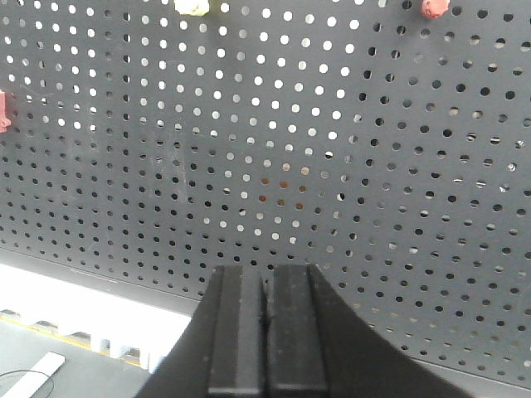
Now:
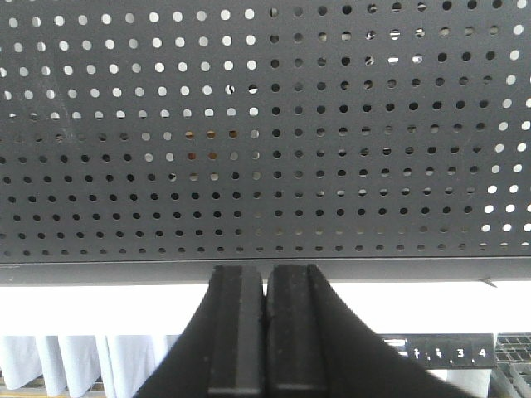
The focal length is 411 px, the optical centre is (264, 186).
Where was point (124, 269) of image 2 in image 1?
[199, 302]
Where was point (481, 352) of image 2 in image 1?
out of view
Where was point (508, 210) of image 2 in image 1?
out of view
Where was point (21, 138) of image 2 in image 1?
[141, 185]
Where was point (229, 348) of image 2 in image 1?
on the gripper
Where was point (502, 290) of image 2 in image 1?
out of view
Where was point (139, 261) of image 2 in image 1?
hidden
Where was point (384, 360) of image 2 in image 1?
on the gripper
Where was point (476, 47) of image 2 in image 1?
out of view
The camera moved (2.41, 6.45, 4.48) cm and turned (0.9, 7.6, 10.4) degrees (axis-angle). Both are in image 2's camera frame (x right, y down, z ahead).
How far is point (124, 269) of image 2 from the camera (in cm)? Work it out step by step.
Match in image 1: (199, 302)
Lens distortion: small
With the camera's turn undone = (199, 302) rotated by (-0.9, -7.6, -10.4) degrees = (165, 327)
Shift in y = 327 − 269 = 58 px
Pixels from centre = 327 − 186 = 141 px
Depth = (focal length × move down − pixels from centre × move ahead) ÷ shift = (411 × 6.45 − 141 × 4.48) ÷ 58 = (2650.95 − 631.68) ÷ 58 = 2019.27 ÷ 58 = 34.8 cm
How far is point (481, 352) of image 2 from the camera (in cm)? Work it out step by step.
Match in image 1: out of view, so can't triangulate
Depth by eye ≈ 31.4 cm
